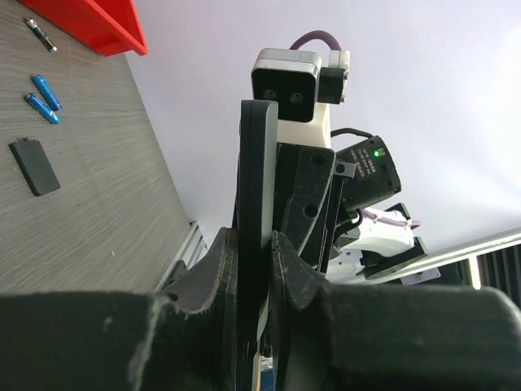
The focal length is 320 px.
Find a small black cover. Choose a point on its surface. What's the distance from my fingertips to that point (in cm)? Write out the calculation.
Where the fingertips would meet: pixel (253, 236), depth ~ 14.9 cm
Small black cover: pixel (28, 151), depth ~ 32.2 cm
Forward = object depth - fingertip depth = 32.2 - 14.9 = 17.3 cm
Right of the fingertips ~ -23.5 cm
Down from the fingertips ~ -6.5 cm
Total distance = sqrt(forward**2 + right**2 + down**2) = sqrt(17.3**2 + (-23.5)**2 + (-6.5)**2) = 29.9 cm
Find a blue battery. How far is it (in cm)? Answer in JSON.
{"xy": [38, 81], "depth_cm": 36.8}
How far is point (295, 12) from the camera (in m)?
0.714
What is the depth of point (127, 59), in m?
0.695
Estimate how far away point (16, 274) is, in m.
0.273
